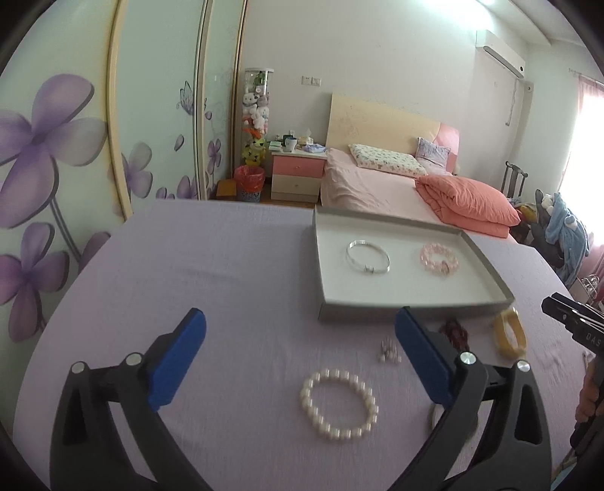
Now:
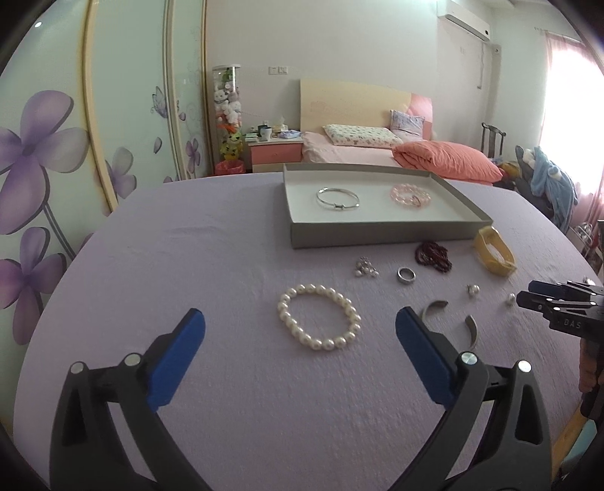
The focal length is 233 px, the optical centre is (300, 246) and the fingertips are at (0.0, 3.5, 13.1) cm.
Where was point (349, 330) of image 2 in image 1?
[367, 421]
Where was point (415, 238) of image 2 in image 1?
[440, 317]
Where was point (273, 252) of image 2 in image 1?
[298, 322]
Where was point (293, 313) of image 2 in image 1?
[315, 401]
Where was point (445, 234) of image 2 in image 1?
[469, 314]
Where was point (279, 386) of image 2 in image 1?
[295, 468]
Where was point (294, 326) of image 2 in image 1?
[315, 416]
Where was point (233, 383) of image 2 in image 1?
[251, 462]
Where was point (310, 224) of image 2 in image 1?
[343, 305]
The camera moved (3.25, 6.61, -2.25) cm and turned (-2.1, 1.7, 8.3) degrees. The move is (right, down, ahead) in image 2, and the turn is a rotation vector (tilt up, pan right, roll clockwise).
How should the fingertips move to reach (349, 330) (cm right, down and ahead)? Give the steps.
Same point in image 1: (367, 421)
Lens distortion: too large to triangulate
Estimated depth ≈ 18.0 cm
Right of the camera ≈ 4.0 cm
Down from the camera ≈ 6.9 cm
Offset = (right, down, depth) - fingertips = (4.0, 6.9, 18.0) - (0.0, 3.5, 13.1) = (4.0, 3.4, 4.9) cm
Would the fingertips close on that exact spot? no
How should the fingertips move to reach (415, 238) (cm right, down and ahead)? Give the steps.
Same point in image 1: (440, 317)
Lens distortion: too large to triangulate
Estimated depth ≈ 27.7 cm
Right of the camera ≈ 15.0 cm
Down from the camera ≈ -1.0 cm
Offset = (right, down, depth) - fingertips = (15.0, -1.0, 27.7) - (0.0, 3.5, 13.1) = (15.0, -4.5, 14.6) cm
Would the fingertips close on that exact spot? no
